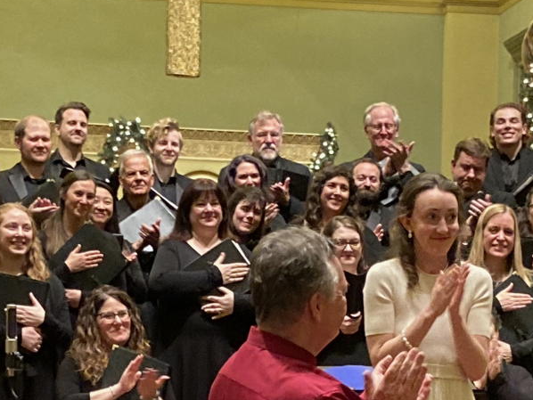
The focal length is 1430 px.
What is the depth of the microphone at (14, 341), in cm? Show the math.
Edges: (14, 305), (14, 377)
Actual span parallel to the image plane ~ 28.8 cm
Span in pixels = 377 - 305 = 72 px
Distance from the camera = focal length * actual span / span in pixels = 1430 * 28.8 / 72 = 572.0 cm
